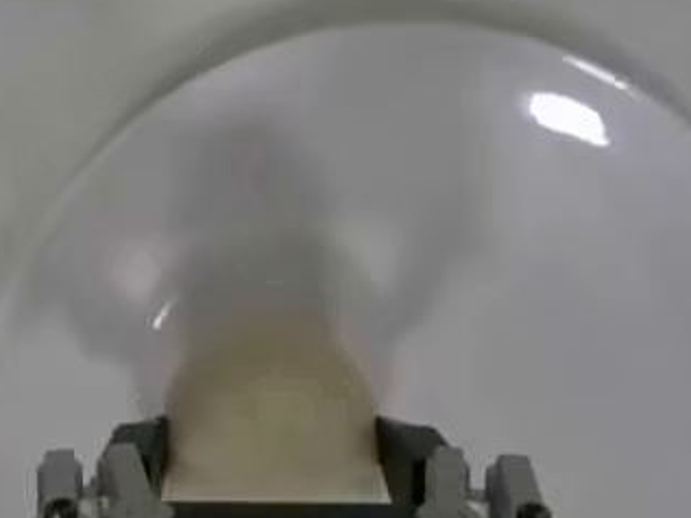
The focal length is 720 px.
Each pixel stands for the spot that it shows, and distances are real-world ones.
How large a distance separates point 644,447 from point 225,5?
23.0 cm

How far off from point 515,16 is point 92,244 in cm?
18.2

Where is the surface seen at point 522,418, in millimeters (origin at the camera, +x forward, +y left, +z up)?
(281, -65, -60)

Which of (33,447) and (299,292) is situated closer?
(33,447)

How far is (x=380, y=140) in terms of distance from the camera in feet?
0.847

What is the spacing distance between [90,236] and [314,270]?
80mm

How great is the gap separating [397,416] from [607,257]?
9.8cm

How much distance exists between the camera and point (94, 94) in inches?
9.76

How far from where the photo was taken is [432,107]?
10.15 inches

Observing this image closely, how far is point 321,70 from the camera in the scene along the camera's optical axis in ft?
0.792

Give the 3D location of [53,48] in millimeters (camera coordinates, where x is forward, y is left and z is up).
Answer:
(245, 105, 76)

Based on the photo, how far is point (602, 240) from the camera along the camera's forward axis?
28.1 cm

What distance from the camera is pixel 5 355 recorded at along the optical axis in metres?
0.219

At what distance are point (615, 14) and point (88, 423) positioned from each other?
0.253 meters

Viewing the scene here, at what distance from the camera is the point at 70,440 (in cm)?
23.3

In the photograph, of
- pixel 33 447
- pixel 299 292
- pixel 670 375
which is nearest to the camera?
pixel 33 447

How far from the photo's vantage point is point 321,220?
0.259 meters

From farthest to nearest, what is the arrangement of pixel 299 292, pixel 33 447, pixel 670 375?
pixel 670 375
pixel 299 292
pixel 33 447

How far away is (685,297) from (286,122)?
162 mm

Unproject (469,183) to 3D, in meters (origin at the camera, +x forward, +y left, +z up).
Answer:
(0.270, -0.044, 0.027)

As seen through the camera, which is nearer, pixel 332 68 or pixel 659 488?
pixel 332 68

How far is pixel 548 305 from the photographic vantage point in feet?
0.925

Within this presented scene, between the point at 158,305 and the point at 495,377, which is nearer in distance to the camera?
the point at 158,305
